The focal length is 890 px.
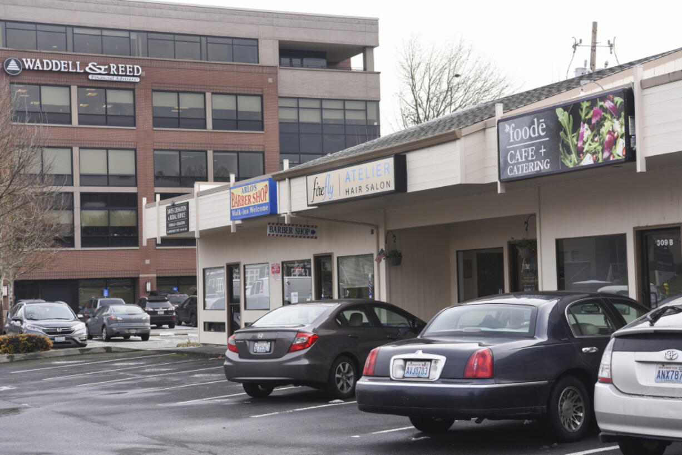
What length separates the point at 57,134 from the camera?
163ft

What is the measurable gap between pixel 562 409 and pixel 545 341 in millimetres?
647

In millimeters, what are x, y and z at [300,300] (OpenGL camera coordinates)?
(-983, -1783, -21578)

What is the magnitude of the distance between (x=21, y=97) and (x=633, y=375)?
47.4 m

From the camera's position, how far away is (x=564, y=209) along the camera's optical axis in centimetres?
1428

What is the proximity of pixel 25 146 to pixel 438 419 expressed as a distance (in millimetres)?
19010

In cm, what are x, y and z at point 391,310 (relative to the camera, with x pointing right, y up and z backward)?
(76, -124, -1328)

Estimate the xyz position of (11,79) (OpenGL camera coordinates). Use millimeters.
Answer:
(-18220, 8164, -48938)

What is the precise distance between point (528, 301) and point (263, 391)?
17.6ft

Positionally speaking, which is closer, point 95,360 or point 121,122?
point 95,360

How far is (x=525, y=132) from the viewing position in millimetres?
12906

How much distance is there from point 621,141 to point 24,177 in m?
19.5

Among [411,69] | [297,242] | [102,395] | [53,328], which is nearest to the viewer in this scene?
[102,395]

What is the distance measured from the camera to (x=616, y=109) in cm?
1145

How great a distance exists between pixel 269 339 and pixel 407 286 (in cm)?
699

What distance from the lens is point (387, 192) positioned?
14.9 m

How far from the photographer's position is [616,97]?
11445mm

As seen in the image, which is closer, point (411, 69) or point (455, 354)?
point (455, 354)

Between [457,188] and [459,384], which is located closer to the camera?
[459,384]

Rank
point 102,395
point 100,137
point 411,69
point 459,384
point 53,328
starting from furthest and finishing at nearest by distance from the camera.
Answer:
point 100,137 > point 411,69 > point 53,328 > point 102,395 > point 459,384

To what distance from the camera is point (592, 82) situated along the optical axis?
15.0 m

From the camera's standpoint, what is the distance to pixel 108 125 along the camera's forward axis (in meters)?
51.0

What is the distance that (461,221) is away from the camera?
658 inches
